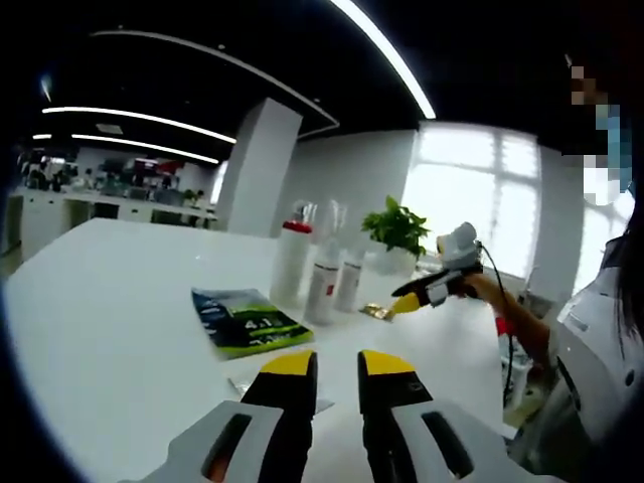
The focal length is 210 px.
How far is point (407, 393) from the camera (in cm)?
6.6
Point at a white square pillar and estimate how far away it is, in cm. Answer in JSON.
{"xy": [260, 158], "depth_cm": 264.4}
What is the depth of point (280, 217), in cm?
399.5
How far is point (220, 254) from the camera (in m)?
0.544
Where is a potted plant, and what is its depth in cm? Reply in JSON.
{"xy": [396, 228], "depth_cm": 103.0}
